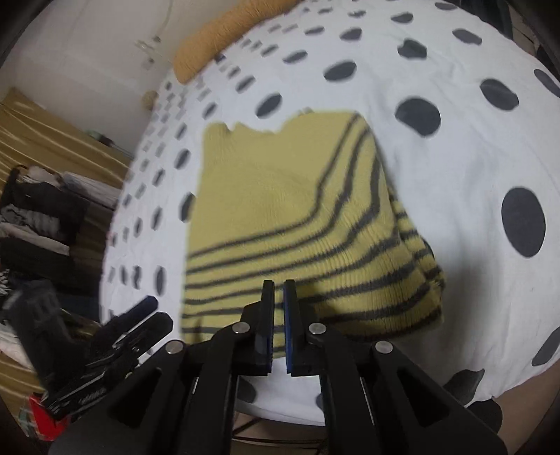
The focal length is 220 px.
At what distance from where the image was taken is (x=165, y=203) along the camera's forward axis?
48.0 centimetres

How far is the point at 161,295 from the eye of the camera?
375mm

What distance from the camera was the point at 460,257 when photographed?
13.4 centimetres

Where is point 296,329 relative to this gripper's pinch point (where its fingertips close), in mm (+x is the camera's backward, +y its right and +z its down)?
(49, 6, 3)

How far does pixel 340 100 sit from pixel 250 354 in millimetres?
326

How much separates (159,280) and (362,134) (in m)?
0.440

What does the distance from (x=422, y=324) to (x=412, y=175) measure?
0.142 meters

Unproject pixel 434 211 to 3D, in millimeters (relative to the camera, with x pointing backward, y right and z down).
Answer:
(-158, 142, -17)

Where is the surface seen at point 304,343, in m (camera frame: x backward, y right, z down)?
(-0.074, 0.010, 0.044)

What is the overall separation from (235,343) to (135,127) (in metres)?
2.575

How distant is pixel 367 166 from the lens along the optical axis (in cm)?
16.9

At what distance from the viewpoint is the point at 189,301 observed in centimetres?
22.0

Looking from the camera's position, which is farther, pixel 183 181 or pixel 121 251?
pixel 121 251

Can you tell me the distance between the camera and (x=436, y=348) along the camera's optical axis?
127mm

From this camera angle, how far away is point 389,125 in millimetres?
211

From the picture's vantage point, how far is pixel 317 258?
0.523ft

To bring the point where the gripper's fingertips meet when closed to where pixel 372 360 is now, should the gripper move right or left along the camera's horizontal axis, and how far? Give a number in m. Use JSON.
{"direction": "right", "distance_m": 0.032}

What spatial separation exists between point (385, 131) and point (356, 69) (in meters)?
0.166

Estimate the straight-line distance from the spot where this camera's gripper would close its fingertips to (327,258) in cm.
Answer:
4.6

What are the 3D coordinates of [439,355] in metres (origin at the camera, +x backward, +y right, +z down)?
(-0.123, 0.140, 0.109)

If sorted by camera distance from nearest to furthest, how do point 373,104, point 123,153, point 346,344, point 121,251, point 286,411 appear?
point 346,344, point 286,411, point 373,104, point 121,251, point 123,153

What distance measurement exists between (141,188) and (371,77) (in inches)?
30.18

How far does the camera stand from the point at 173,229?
0.416m

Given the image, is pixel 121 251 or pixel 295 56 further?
pixel 121 251

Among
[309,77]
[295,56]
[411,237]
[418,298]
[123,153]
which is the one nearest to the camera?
[418,298]

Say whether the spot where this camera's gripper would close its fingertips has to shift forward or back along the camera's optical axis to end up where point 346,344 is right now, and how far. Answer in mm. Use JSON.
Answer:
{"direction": "back", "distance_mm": 62}

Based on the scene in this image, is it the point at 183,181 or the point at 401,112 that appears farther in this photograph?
the point at 183,181
